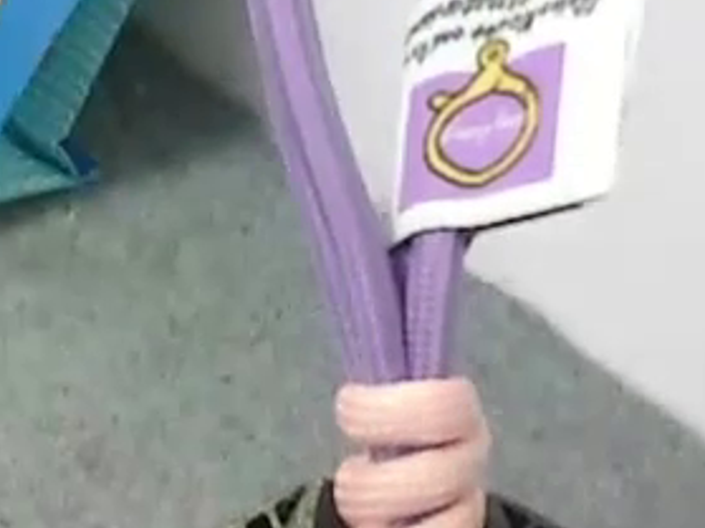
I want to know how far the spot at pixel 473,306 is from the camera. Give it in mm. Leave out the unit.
520

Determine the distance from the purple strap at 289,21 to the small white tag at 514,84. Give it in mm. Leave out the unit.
24

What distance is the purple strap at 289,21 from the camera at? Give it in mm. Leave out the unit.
120

